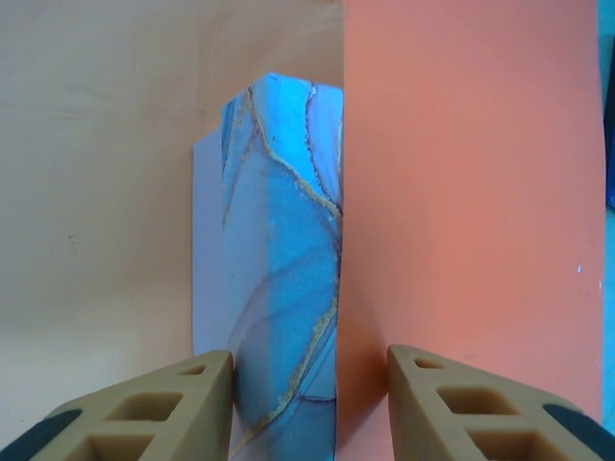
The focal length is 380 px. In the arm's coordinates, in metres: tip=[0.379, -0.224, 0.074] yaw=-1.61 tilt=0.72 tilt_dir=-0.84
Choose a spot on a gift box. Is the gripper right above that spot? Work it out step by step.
Gift box: pixel (279, 279)
Spot straight below the gripper: (306, 364)
Gap right in the image ≈ -0.016 m
Gap up in the image ≈ 0.024 m
Image right, in the arm's axes = (cos(yaw), sin(yaw)) = (cos(-1.61), sin(-1.61)) = (-0.039, -0.999)
Image up, in the arm's axes = (-sin(yaw), cos(yaw)) = (0.999, -0.039)
Move = gap right * image right + gap up * image up = -0.016 * (-0.039, -0.999) + 0.024 * (0.999, -0.039) = (0.025, 0.015) m
New position = tip + move = (0.379, -0.224) + (0.025, 0.015) = (0.404, -0.209) m
Distance to move = sqrt(0.025^2 + 0.015^2) = 0.029 m
Lined up (within 0.02 m)? 0.029 >= 0.02, so no
